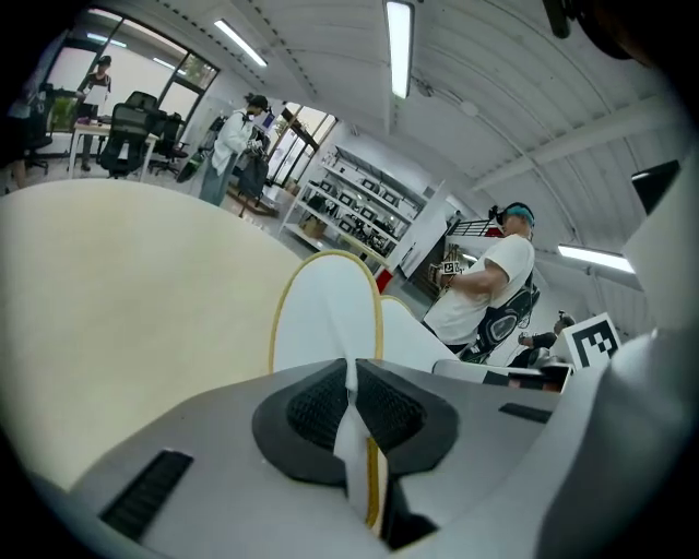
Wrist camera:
farther from lens, the spot at [263, 288] or the spot at [340, 225] ... the spot at [340, 225]
closer: the spot at [210, 330] or the spot at [438, 199] ... the spot at [210, 330]
lens-to-spot at [317, 189] distance ... 267cm
